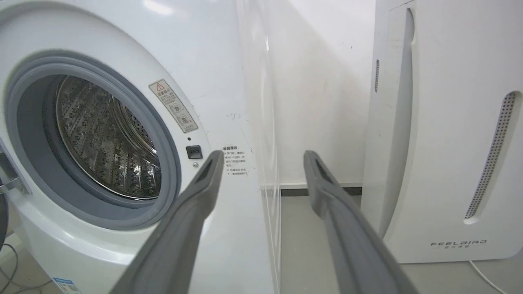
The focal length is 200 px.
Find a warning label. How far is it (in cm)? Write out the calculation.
Location: (173, 106)
Opposite edges: (155, 82), (193, 130)
Apparent span = sqrt((193 - 155)**2 + (130 - 82)**2) = 61 px
Real span ~ 8.2 cm
Depth = focal length * real span / apparent span = 200 * 8.2 / 61 = 26.9 cm
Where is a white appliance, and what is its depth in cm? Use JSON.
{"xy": [449, 122], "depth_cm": 38.0}
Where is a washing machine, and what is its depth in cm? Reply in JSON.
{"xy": [229, 61], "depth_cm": 23.6}
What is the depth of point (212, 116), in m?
0.26
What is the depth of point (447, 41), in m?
0.34
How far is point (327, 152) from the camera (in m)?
0.82
